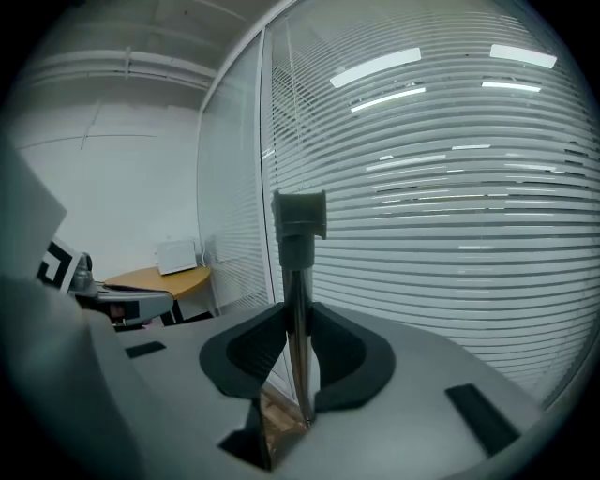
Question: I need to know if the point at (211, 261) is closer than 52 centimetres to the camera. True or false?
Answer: False.

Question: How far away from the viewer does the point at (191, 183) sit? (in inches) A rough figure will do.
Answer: Depth: 39 inches.

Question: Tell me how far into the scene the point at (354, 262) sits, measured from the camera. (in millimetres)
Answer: 250 millimetres.

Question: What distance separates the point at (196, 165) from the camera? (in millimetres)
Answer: The depth is 1001 millimetres.

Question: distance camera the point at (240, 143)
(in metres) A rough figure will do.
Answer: 0.48 metres or so.

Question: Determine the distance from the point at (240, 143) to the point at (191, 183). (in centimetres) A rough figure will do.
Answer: Around 86 centimetres, point to point.

